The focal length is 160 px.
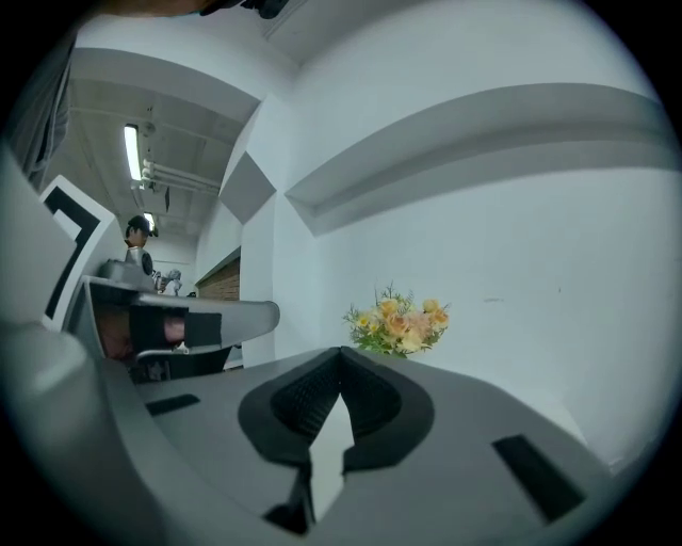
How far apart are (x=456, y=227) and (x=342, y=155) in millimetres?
378

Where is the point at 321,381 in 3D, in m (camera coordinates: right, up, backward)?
(-0.012, -0.063, -0.082)

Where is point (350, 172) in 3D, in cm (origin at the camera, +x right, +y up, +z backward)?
(2.6, 33.3, -49.3)

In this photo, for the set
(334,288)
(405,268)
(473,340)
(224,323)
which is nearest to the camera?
(224,323)

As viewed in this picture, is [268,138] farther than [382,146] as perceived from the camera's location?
Yes

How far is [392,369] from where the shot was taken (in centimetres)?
7.3

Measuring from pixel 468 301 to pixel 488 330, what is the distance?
8.6 cm

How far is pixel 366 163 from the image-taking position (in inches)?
17.91

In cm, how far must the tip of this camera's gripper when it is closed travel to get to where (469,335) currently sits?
39.2

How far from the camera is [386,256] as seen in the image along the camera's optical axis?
1.570 feet

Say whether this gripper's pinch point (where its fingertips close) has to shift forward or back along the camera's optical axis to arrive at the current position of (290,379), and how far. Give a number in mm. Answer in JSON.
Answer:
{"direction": "back", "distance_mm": 42}

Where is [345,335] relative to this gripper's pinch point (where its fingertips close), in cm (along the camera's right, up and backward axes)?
(1.9, -17.3, -43.6)

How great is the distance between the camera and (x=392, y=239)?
0.469 metres

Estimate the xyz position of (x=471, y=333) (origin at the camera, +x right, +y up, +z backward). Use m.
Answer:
(0.312, -0.151, -0.314)

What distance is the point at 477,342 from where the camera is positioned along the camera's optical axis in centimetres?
30.0

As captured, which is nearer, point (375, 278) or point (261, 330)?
point (261, 330)

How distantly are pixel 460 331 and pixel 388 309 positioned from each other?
231 millimetres

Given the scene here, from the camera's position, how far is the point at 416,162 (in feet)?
1.390

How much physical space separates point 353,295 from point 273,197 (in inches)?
19.27

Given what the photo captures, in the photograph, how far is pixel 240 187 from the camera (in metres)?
0.602

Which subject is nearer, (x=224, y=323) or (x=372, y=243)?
(x=224, y=323)

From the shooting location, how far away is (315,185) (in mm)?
550

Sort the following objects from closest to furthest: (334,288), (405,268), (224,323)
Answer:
(224,323), (405,268), (334,288)

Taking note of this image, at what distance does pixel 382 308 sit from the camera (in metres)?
0.278

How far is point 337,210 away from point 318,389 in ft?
2.026

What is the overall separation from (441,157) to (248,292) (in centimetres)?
87.1

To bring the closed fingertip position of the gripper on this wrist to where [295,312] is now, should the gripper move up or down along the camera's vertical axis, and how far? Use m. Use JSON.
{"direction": "down", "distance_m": 0.100}
